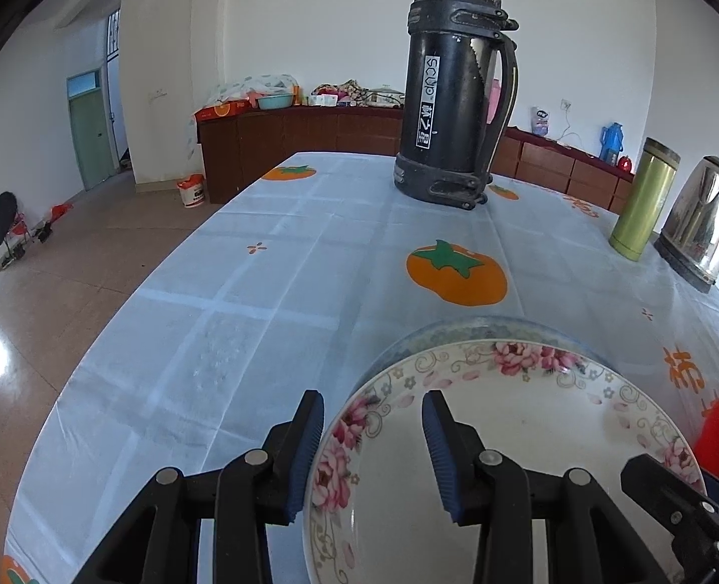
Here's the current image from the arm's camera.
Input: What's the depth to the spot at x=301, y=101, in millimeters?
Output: 2068 millimeters.
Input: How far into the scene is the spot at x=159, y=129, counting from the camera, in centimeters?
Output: 240.9 centimeters.
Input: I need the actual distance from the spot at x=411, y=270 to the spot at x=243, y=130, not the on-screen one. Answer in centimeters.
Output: 230.0 centimeters.
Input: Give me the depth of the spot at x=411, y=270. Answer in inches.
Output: 9.9 inches.
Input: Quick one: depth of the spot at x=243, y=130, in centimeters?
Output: 197.7 centimeters.
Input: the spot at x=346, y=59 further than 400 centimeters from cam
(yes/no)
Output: No.
